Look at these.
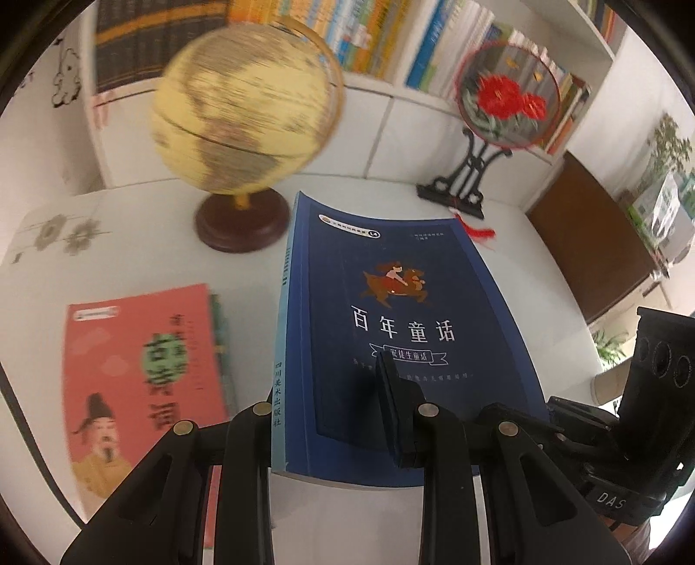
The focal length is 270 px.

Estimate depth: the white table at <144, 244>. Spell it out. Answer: Twenty-nine centimetres.
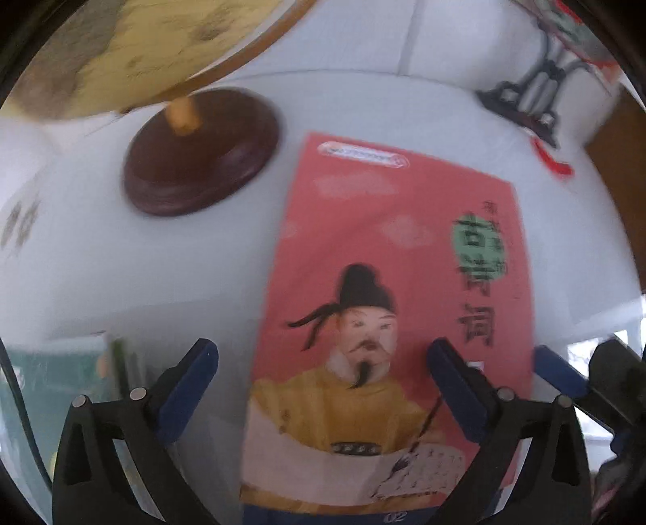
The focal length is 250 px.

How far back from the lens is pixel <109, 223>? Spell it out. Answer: Fourteen centimetres.
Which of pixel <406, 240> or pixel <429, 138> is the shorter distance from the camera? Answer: Pixel <406, 240>.
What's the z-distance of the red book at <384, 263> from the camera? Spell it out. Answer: Twelve centimetres.
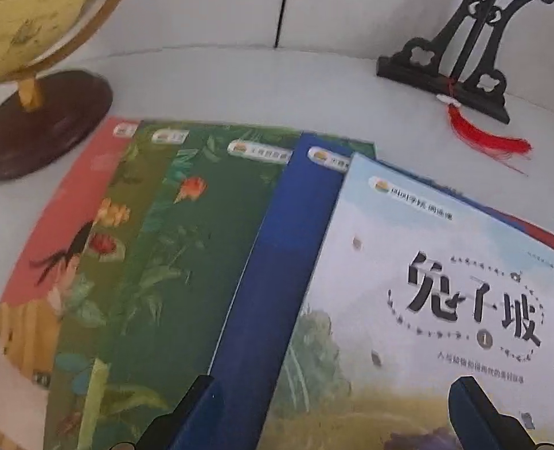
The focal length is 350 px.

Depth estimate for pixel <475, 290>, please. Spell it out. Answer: Sixteen centimetres.
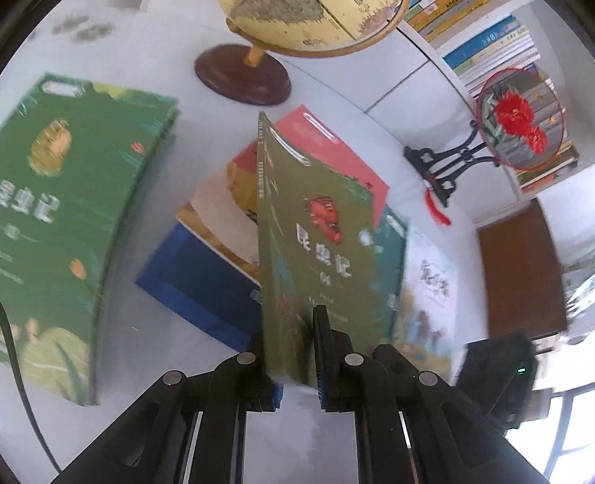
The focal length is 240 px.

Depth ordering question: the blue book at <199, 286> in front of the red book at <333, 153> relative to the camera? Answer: Yes.
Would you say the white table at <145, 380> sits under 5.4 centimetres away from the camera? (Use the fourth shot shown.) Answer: No.
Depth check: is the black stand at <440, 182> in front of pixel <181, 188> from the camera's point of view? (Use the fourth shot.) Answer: No.
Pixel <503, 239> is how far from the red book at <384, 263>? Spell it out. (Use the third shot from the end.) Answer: Nine centimetres.
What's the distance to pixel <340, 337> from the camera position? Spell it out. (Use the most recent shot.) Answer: Nine centimetres.
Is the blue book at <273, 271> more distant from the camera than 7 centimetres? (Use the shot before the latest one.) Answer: Yes.
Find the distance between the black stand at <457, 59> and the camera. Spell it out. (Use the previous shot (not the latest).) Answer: Thirty-one centimetres.
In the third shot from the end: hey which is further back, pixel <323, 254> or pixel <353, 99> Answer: Pixel <353, 99>.
